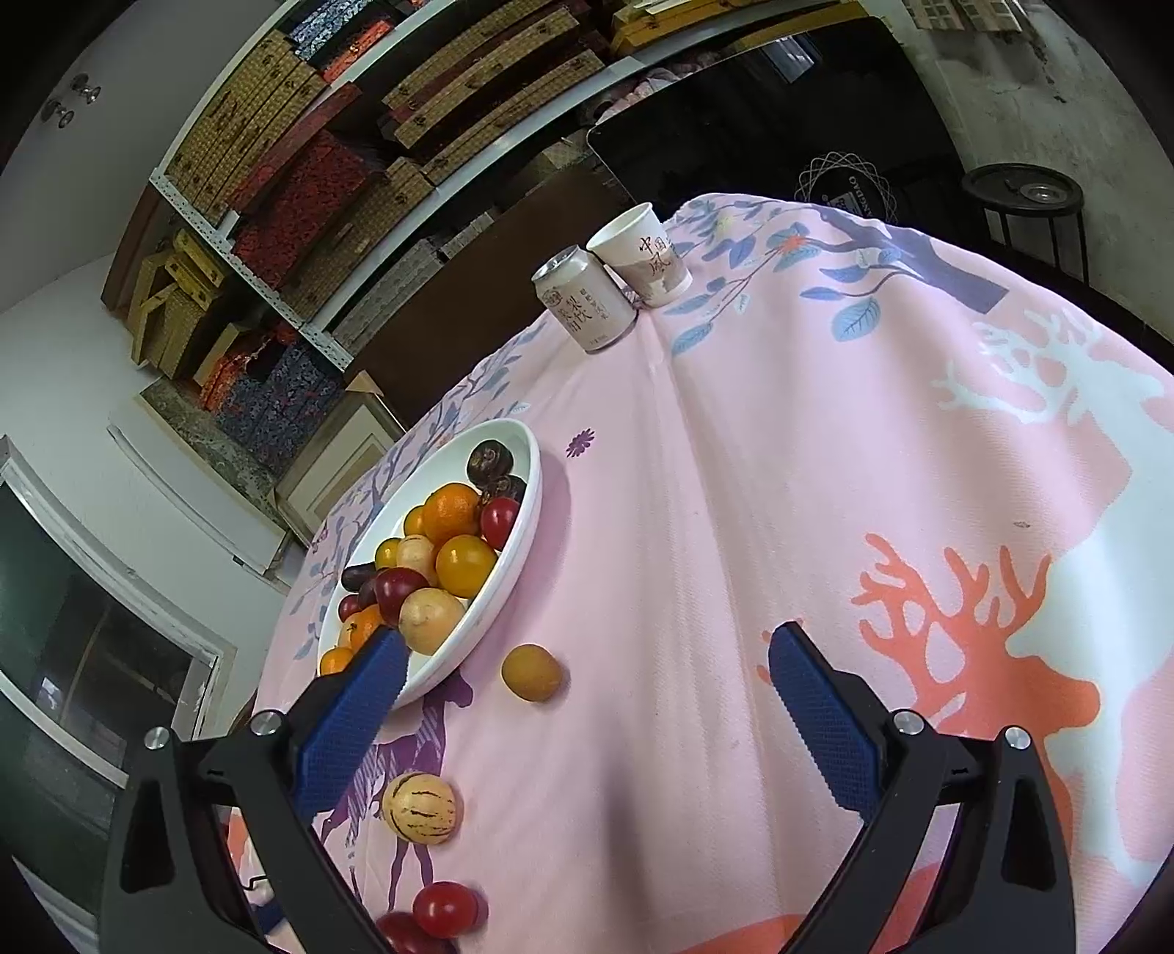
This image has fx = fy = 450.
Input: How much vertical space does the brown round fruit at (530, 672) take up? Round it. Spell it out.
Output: one inch
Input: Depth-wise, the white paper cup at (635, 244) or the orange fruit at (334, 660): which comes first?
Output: the orange fruit
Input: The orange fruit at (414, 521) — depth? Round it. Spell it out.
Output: thirteen inches
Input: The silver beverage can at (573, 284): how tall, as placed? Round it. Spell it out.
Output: three inches
